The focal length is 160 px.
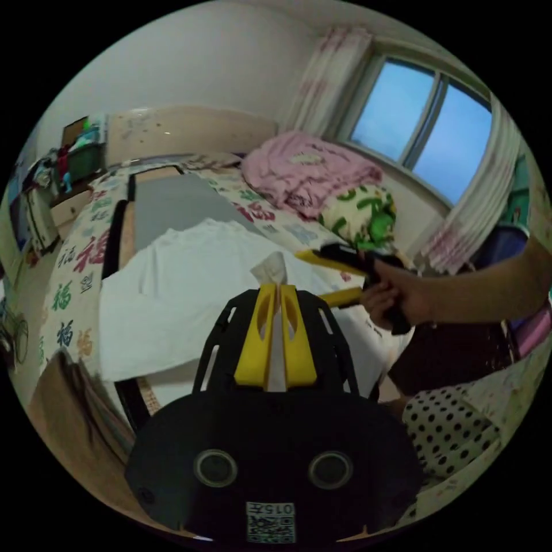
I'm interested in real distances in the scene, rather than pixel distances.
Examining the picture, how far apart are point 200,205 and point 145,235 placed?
373mm

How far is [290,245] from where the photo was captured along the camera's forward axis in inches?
30.18

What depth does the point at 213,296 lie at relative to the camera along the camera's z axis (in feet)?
1.512

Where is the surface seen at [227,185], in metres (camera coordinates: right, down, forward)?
(-0.395, -0.765, 1.113)

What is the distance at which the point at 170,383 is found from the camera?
281 mm

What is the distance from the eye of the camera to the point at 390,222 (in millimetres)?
1193

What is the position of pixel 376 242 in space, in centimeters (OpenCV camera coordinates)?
(81.2, -31.7, 115.2)

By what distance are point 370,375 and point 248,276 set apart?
1.764ft

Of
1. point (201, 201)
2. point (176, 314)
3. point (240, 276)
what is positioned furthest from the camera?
point (201, 201)

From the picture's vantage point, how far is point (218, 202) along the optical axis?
0.876 metres

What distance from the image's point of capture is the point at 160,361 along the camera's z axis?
30.2 centimetres

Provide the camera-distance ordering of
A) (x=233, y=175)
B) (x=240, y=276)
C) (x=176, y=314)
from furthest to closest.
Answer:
(x=233, y=175) → (x=240, y=276) → (x=176, y=314)

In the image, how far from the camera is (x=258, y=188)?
1119 mm

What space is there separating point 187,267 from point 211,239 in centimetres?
17.4

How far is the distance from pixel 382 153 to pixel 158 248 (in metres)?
2.303

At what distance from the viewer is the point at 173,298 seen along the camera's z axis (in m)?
0.416

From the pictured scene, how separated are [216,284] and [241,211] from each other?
55.9 cm

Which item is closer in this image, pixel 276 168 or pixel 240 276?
pixel 240 276

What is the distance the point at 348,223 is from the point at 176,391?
112.9 centimetres

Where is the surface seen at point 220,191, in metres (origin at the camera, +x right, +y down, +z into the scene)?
(-0.406, -0.639, 1.000)

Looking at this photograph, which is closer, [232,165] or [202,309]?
[202,309]

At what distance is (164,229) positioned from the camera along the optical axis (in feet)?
1.953

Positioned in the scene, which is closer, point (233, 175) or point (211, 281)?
point (211, 281)
